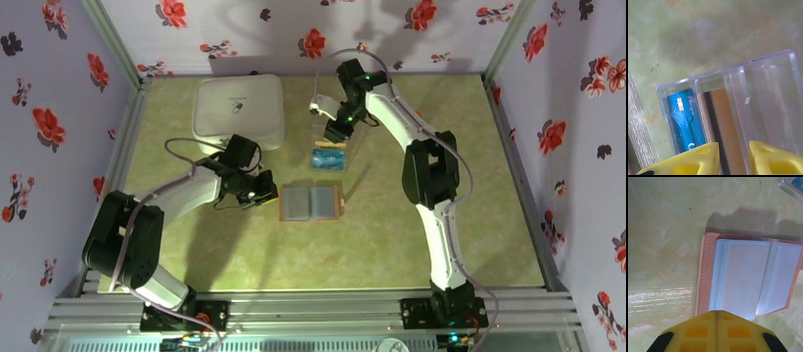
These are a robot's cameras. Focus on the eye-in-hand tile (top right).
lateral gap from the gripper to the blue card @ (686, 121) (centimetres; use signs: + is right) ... -4
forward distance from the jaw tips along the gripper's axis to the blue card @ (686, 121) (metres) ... 0.05
